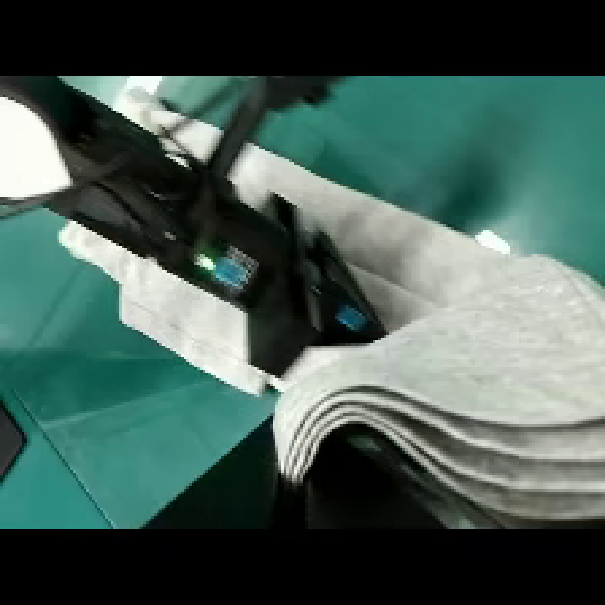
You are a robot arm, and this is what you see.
camera-to-point at (90, 198) distance	341 mm
camera range to the point at (171, 384)	522 mm
camera-to-point at (419, 268) distance	416 mm
real distance the point at (155, 471) to the point at (90, 198)	267 mm
line length the point at (419, 268) to the point at (209, 452)	220 mm
lens-to-point at (52, 282) distance	604 mm
the point at (122, 284) camera range	551 mm
the point at (155, 471) depth value	528 mm
